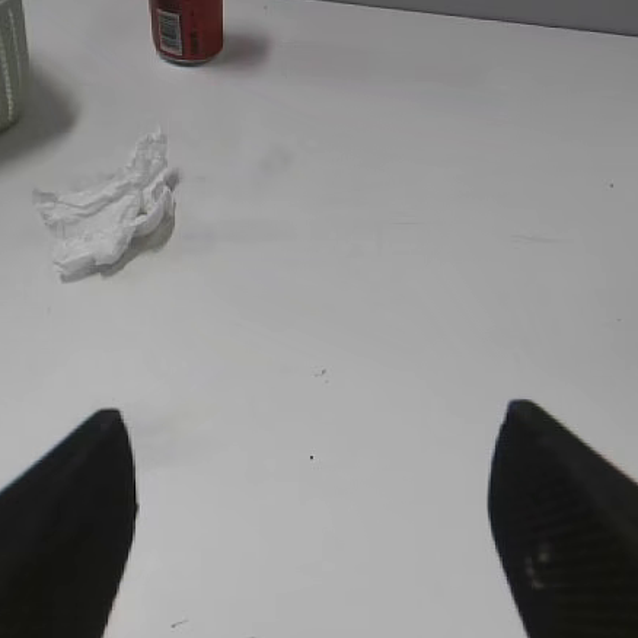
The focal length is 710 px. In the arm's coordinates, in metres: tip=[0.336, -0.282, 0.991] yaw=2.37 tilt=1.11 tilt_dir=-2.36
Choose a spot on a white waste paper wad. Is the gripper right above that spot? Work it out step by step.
White waste paper wad: at (96, 219)
Going straight down, the gripper lands: below the picture
Error right in the picture ≈ -0.128 m
Error up in the picture ≈ 0.282 m
Picture right, in the arm's axes = (cos(yaw), sin(yaw)) = (cos(2.37), sin(2.37)) = (-0.717, 0.697)
Picture up, in the arm's axes = (-sin(yaw), cos(yaw)) = (-0.697, -0.717)
Move = error right × picture right + error up × picture up = -0.128 × (-0.717, 0.697) + 0.282 × (-0.697, -0.717) = (-0.105, -0.291) m
Goal = tip + move = (0.336, -0.282) + (-0.105, -0.291) = (0.231, -0.573) m
Length of the move = √((-0.105)² + (-0.291)²) = 0.309 m
Lined up (within 0.02 m)? 0.309 ≥ 0.02, so no
